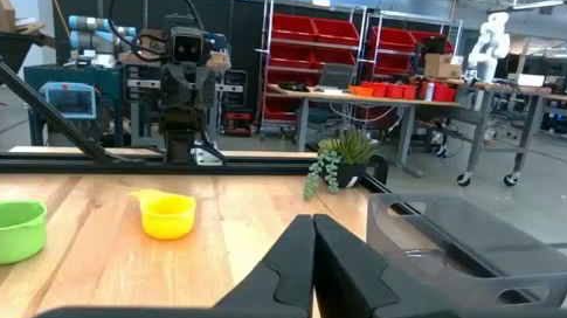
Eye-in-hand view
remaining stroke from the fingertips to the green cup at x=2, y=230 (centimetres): 24.0
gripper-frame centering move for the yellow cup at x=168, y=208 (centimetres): left: 15.3, then down: 17.9
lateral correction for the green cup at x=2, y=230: left
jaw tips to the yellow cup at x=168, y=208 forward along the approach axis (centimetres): 35.9
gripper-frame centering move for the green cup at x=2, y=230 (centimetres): left: 29.0, then down: 14.4
